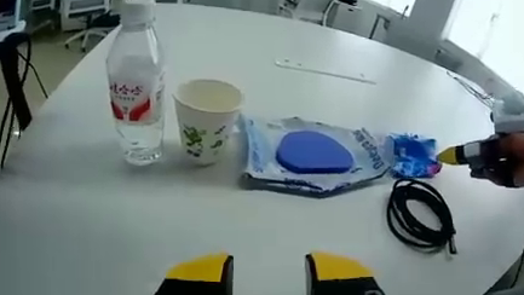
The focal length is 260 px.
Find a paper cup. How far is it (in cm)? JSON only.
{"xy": [212, 119], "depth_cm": 24.4}
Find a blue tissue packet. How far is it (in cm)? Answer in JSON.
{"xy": [264, 173], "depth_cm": 28.7}
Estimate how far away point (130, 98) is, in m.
0.206
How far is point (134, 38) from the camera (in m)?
0.184
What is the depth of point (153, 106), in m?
0.225
